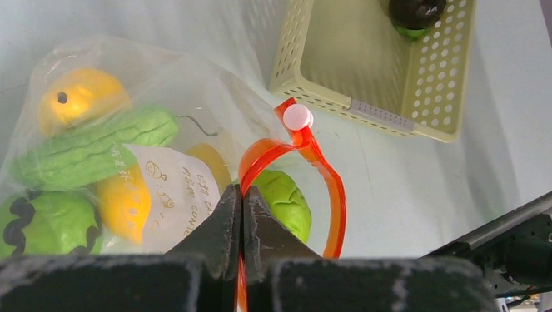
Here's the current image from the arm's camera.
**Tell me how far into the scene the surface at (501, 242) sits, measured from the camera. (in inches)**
20.8 inches

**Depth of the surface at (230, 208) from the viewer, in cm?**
11.5 centimetres

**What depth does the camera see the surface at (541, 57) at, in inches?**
24.1 inches

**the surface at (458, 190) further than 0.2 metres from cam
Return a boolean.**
True

